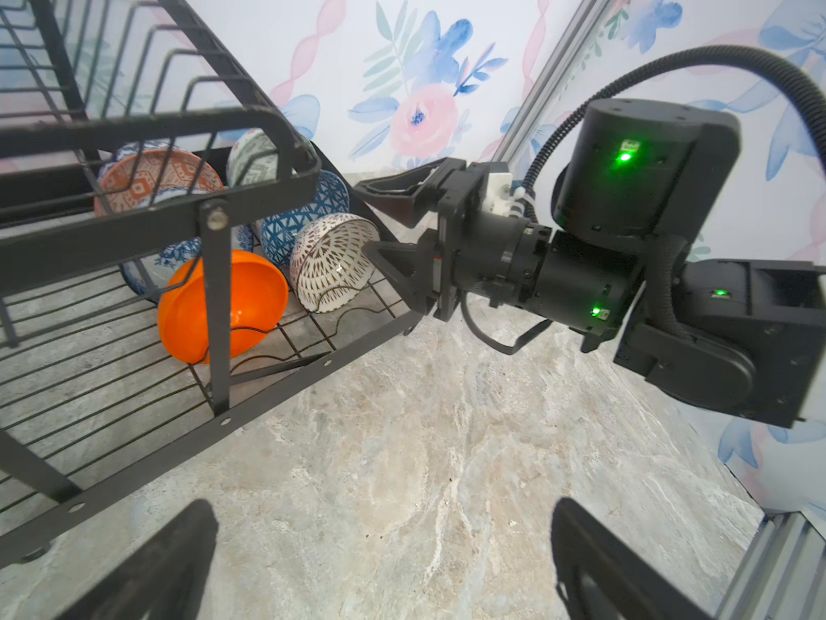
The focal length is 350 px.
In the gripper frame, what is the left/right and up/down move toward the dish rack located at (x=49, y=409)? left 270 millimetres, down 100 millimetres
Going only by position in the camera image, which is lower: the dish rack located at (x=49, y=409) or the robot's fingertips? the robot's fingertips
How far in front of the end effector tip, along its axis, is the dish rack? 163 millimetres
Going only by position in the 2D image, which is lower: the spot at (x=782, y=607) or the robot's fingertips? the spot at (x=782, y=607)
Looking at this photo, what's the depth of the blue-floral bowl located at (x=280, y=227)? 419 millimetres
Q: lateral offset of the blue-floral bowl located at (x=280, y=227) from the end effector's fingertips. left 120 millimetres
